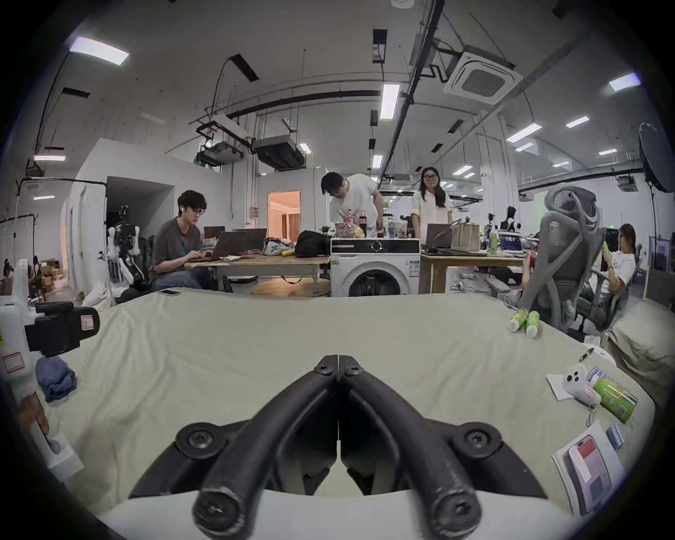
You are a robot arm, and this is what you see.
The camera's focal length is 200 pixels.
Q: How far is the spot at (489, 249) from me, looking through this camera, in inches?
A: 49.3 in
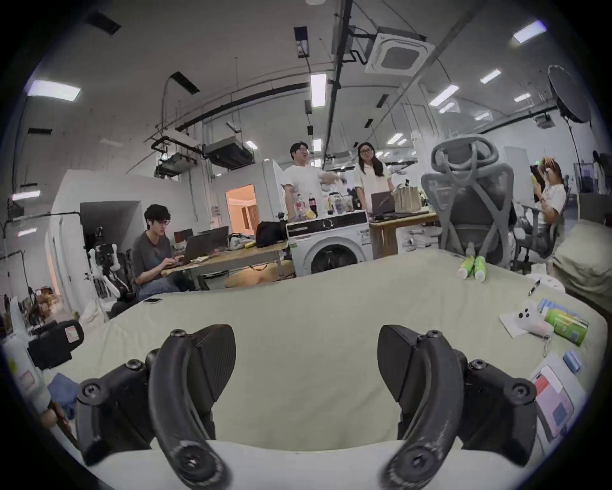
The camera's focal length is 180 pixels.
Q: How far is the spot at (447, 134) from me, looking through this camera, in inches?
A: 172.8 in
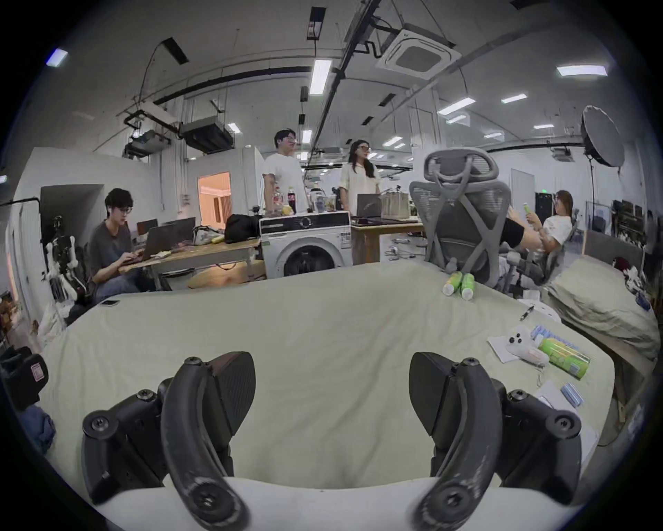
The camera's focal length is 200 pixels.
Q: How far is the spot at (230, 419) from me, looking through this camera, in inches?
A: 2.8 in
